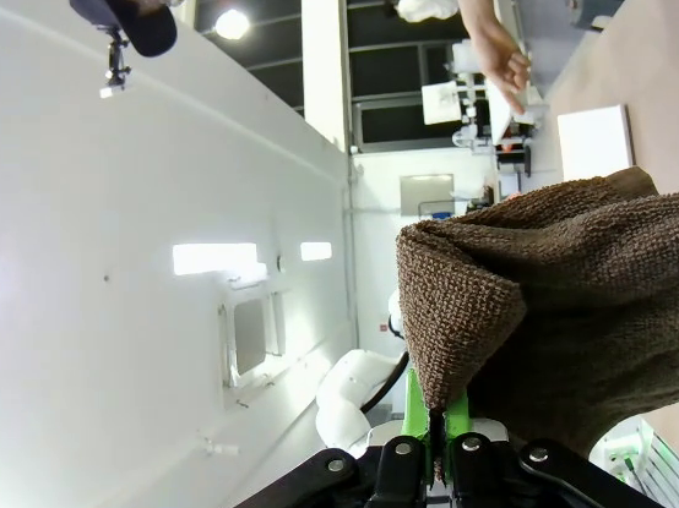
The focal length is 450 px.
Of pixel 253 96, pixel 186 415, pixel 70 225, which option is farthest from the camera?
pixel 253 96

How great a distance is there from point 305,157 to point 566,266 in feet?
15.483

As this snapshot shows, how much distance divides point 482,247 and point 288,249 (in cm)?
399.3

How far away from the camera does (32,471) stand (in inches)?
50.59

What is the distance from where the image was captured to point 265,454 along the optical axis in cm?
323.7

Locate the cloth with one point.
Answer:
(576, 289)

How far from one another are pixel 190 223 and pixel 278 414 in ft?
6.119

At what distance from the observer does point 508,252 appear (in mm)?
118

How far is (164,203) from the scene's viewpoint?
92.49 inches

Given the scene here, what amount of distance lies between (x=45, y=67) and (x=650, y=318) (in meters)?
2.053

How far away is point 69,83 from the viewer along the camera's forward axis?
5.296 feet

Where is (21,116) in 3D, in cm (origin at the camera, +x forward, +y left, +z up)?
(137.3, 123.7, 54.1)

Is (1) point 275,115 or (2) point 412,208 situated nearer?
(1) point 275,115

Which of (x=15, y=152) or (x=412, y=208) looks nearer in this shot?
(x=15, y=152)

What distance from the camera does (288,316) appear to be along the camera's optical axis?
397.3 cm

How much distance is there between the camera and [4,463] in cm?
116.8

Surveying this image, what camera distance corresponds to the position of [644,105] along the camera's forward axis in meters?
0.470

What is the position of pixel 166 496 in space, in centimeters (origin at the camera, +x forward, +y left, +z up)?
(205.4, 94.8, -130.7)
